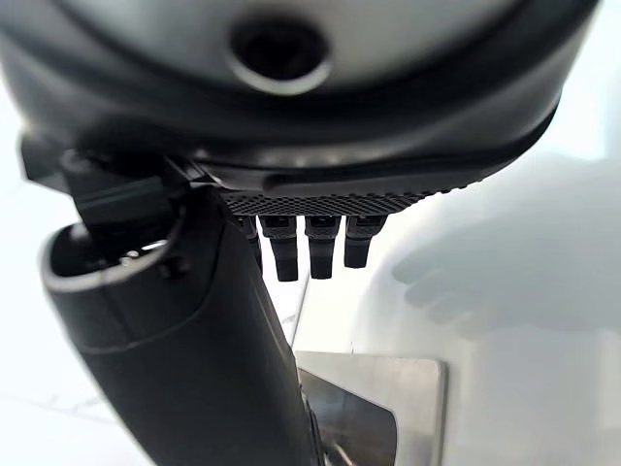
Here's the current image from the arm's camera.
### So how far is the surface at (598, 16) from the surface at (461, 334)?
11.3 cm

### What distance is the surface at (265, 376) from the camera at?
6.4 cm

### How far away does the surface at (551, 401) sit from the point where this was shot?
7.2 cm

